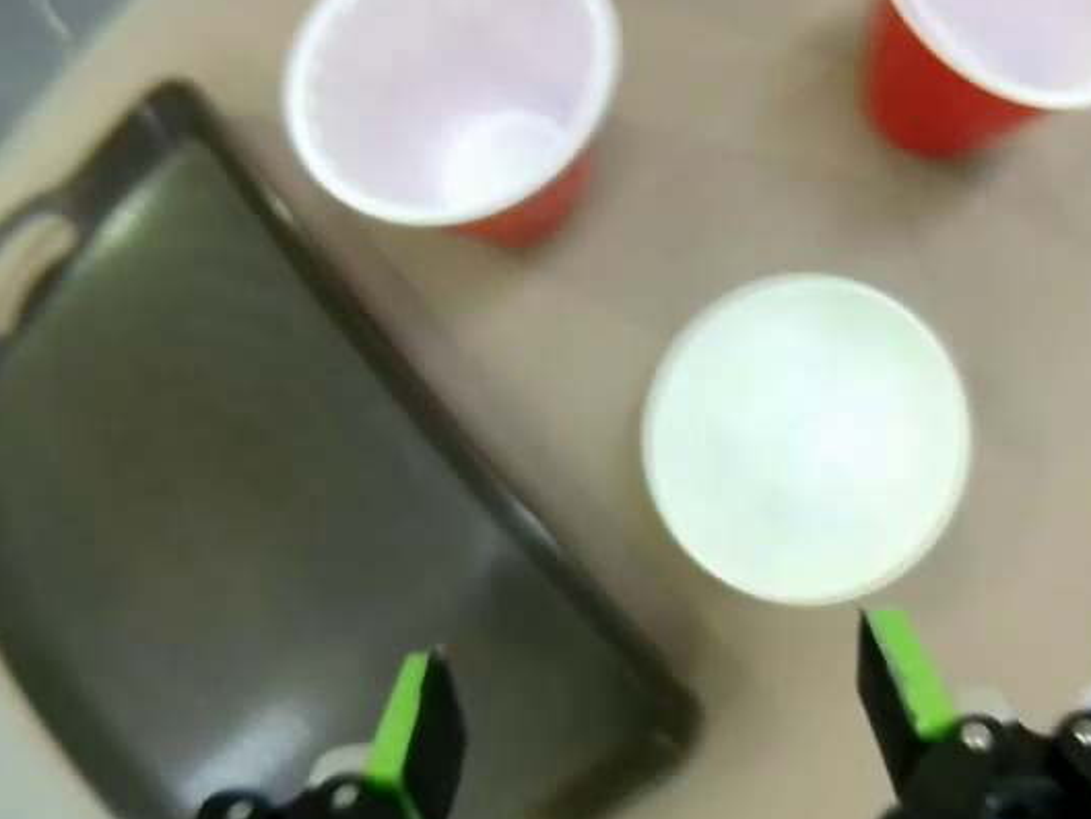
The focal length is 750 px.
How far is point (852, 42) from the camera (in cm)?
30.3
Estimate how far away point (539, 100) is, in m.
0.30
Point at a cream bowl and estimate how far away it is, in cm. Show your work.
Location: (807, 436)
Edges: (806, 275), (806, 605)
Span in pixels = 605 - 275 = 330 px
Real span ≈ 11.3 cm
Distance from the camera = focal length · real span / span in pixels = 750 · 11.3 / 330 = 25.7 cm
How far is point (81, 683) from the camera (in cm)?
29.7
